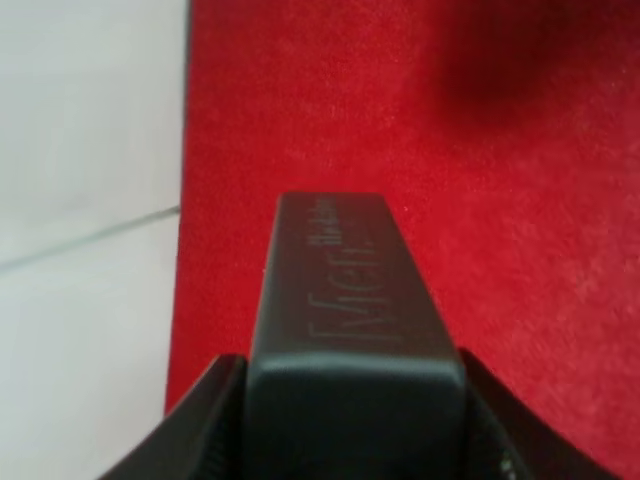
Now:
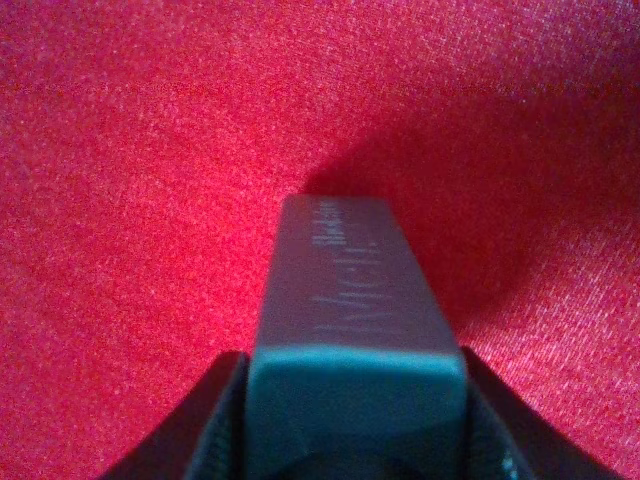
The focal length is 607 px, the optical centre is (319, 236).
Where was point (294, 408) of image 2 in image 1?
moved
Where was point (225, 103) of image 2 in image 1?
hidden
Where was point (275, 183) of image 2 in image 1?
hidden
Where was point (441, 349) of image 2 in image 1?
on the gripper
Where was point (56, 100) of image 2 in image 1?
hidden
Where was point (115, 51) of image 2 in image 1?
hidden
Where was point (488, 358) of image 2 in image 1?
hidden
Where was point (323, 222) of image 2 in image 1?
moved
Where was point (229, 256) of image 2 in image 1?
hidden
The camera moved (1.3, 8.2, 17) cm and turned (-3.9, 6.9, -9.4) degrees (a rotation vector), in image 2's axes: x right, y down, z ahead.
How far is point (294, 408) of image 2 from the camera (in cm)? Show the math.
Match in image 1: it moved, so can't triangulate
Depth by eye ≈ 9.4 cm
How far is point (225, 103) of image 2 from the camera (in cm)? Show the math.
Match in image 1: hidden, so can't triangulate
Depth by eye ≈ 19.9 cm
